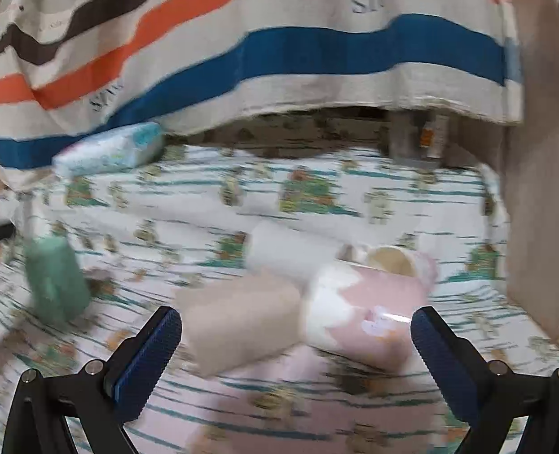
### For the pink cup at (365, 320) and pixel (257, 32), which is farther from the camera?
pixel (257, 32)

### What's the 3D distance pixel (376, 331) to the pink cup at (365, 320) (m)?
approx. 0.013 metres

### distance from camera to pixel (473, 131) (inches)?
approx. 14.1 inches

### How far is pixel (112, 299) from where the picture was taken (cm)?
approx. 31.3 centimetres

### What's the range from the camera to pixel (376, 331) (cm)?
approx. 18.3 centimetres

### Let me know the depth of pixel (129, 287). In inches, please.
approx. 13.4 inches

